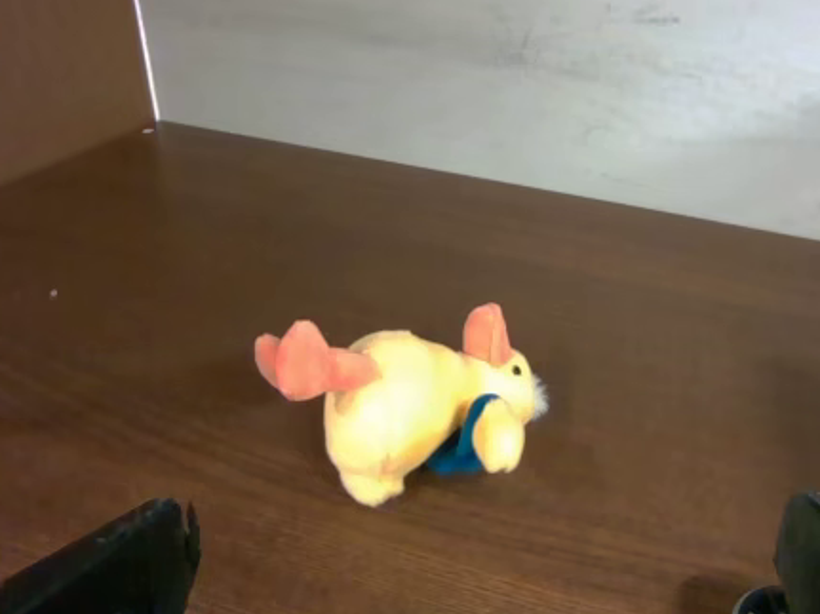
TCP to the black wheel along tool axis = 4 in.
the black wheel offset from gripper (L/R) = Right 4 in.
the black wheel vertical alignment error from the gripper's centerline, hand camera = Down 5 in.
